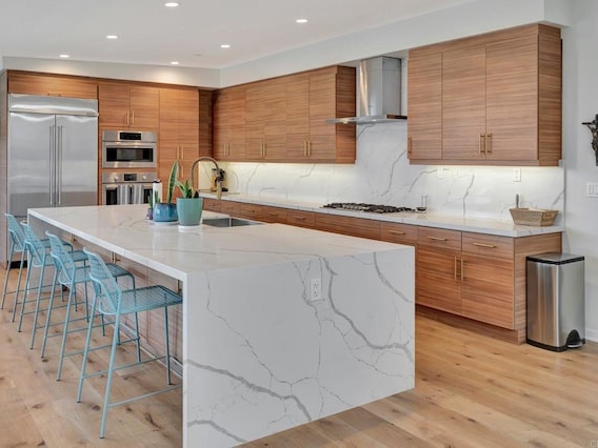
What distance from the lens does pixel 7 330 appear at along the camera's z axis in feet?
14.8

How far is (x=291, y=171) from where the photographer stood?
739 centimetres

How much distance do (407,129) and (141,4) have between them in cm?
249

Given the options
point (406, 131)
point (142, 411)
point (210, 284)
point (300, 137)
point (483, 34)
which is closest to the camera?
point (210, 284)

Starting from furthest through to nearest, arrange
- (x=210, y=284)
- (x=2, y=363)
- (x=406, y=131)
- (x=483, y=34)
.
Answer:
(x=406, y=131) > (x=483, y=34) > (x=2, y=363) > (x=210, y=284)

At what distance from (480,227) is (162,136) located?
16.0 feet

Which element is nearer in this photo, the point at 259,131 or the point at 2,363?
the point at 2,363

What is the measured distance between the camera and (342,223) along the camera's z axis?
18.7 ft

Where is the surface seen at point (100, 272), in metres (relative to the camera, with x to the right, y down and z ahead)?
(-1.02, 0.25, 3.02)

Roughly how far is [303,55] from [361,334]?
4139 mm

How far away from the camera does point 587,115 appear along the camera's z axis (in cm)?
436

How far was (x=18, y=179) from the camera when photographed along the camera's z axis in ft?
23.0

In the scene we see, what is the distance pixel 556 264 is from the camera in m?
4.15

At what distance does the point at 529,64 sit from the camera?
432cm

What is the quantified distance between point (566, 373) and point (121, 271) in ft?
9.54

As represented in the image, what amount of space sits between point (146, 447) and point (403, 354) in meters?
1.45

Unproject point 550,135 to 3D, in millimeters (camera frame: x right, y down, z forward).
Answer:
(1844, -653, 4396)

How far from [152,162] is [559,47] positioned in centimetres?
518

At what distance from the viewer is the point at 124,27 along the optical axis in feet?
17.9

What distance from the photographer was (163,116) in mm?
7901

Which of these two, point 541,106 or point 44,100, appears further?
point 44,100

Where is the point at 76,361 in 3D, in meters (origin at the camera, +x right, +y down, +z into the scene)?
(-1.46, 0.90, 3.86)

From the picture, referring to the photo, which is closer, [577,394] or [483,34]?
[577,394]
